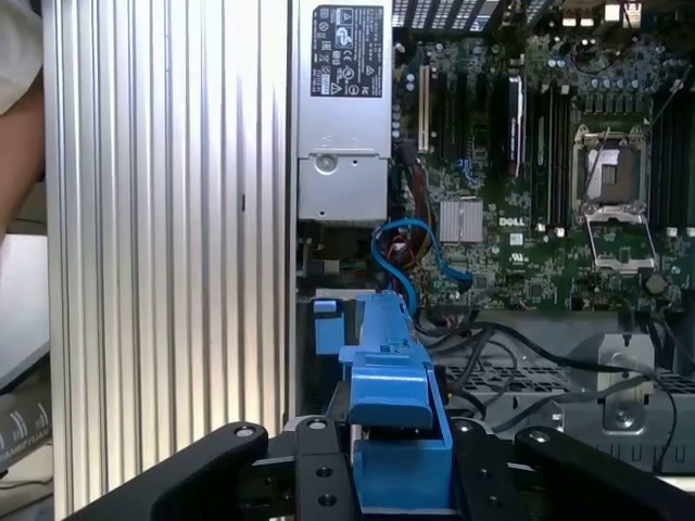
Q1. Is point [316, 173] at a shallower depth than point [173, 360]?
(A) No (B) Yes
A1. (B)

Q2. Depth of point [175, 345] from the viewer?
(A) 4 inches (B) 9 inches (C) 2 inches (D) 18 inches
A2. (D)

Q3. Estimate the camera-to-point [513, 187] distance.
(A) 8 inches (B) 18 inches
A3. (B)

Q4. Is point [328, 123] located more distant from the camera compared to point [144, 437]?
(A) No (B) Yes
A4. (A)

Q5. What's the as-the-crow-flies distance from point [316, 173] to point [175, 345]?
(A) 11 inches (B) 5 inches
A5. (A)

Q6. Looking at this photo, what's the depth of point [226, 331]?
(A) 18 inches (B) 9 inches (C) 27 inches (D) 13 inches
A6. (A)

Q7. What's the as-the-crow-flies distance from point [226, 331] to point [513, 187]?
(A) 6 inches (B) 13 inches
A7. (B)

